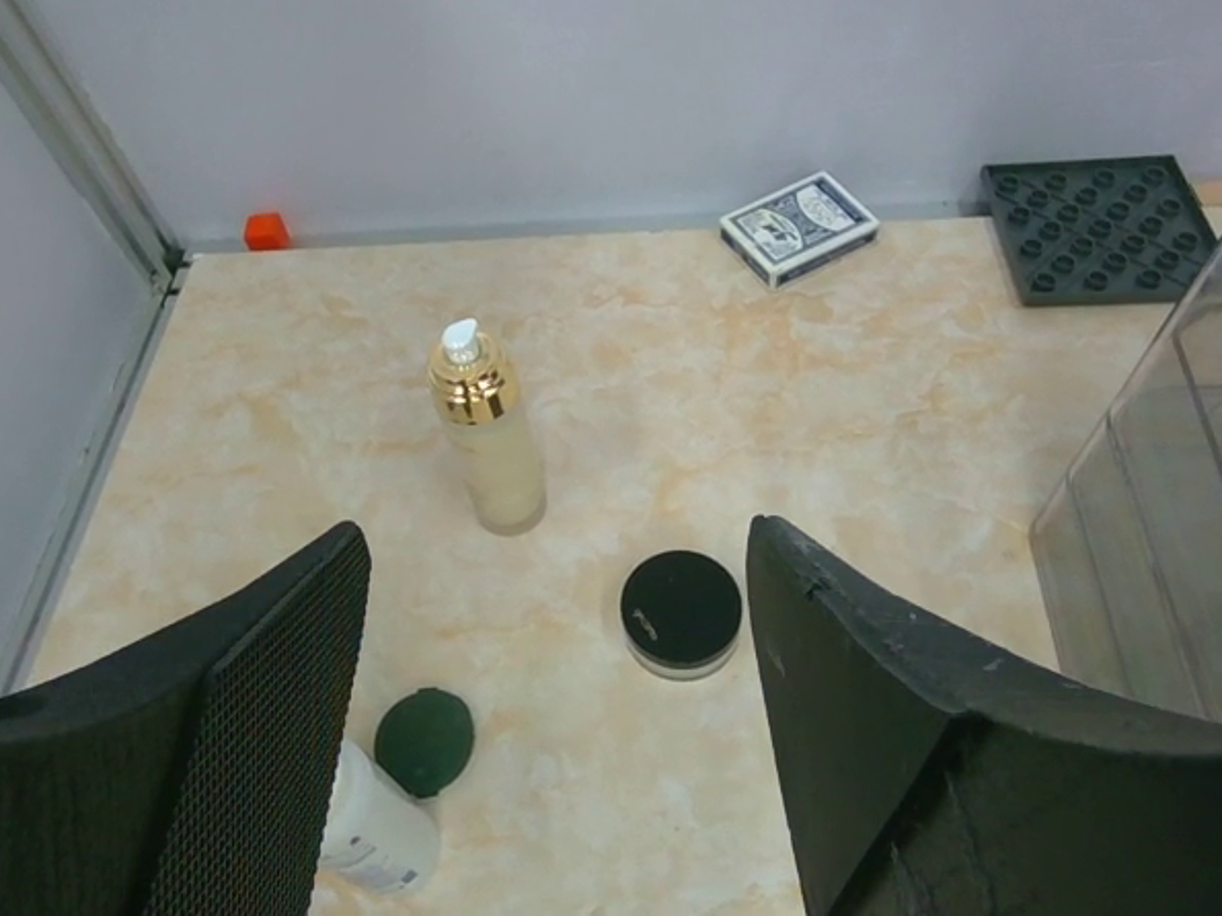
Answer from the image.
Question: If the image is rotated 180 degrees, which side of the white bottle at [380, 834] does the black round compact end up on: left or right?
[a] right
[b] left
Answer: [b]

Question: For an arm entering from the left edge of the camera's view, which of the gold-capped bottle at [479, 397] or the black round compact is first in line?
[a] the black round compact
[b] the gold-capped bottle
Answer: [b]

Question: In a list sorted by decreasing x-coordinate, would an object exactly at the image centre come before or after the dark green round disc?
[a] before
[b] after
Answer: [a]

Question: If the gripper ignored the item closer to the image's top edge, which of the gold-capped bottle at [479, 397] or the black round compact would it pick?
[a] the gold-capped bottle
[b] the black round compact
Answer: [b]

